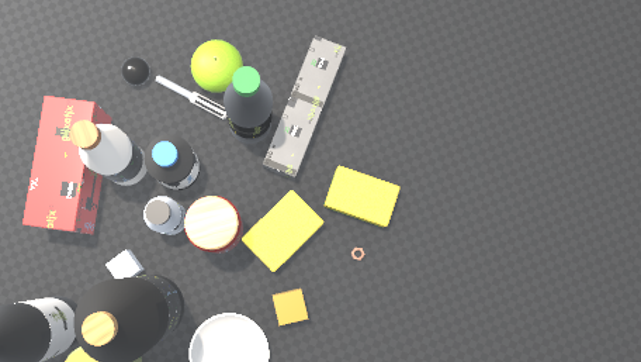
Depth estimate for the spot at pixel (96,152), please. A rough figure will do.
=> 75 centimeters, roughly.
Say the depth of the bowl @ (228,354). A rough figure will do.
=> The bowl @ (228,354) sits about 92 centimeters away.
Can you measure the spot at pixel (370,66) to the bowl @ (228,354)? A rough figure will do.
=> Roughly 45 centimeters.
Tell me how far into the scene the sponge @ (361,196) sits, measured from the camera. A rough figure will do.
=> Depth: 93 centimeters.
